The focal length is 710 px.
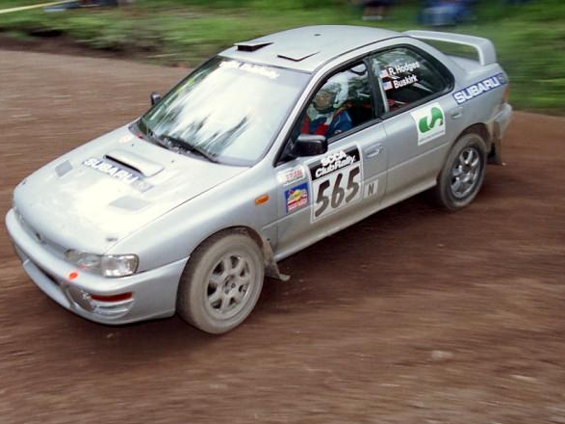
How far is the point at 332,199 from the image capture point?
514 cm

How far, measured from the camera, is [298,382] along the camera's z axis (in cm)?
423

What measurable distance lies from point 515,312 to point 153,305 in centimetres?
241

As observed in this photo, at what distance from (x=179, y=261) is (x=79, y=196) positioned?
875mm

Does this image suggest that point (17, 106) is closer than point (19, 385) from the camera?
No

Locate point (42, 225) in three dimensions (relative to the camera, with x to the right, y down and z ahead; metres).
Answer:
(-1.54, 0.09, 4.50)

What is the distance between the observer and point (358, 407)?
157 inches

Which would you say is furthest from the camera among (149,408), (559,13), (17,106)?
(559,13)

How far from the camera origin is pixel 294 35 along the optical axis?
5931 mm

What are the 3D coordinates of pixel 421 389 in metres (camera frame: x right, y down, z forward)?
(0.79, 1.02, 4.13)

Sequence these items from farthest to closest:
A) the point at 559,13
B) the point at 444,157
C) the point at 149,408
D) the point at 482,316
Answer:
the point at 559,13, the point at 444,157, the point at 482,316, the point at 149,408

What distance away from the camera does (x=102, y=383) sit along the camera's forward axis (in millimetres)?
4294

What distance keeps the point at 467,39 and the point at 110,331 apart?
4213mm

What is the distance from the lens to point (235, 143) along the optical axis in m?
4.91

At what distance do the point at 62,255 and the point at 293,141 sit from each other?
1716mm

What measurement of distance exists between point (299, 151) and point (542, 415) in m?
2.16

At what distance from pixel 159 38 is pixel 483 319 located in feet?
34.8

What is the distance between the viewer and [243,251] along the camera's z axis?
4.67 metres

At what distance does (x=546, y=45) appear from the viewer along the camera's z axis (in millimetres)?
10915

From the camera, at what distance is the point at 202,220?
4.40m

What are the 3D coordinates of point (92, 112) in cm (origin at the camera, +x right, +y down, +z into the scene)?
(-261, -137, 960)

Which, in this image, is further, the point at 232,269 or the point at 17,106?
the point at 17,106
